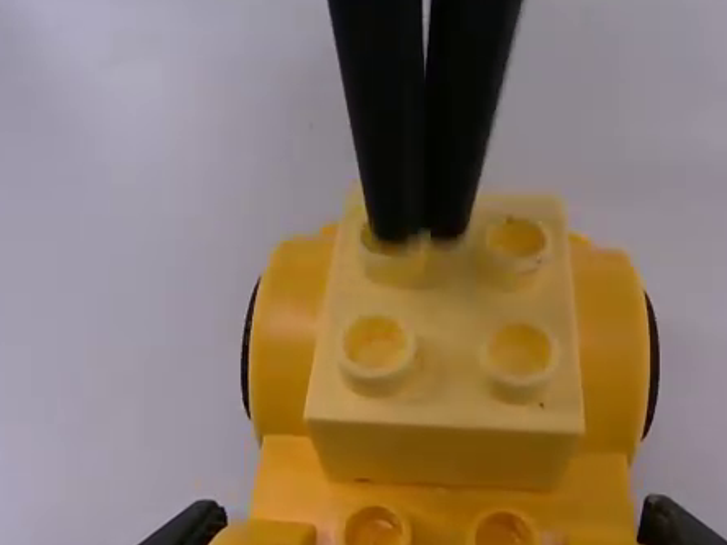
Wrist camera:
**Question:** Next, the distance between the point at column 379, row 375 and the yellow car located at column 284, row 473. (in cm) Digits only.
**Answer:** 2.6

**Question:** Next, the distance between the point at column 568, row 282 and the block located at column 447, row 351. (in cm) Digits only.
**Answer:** 1.8

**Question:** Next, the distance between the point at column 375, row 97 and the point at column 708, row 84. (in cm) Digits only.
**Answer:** 14.3

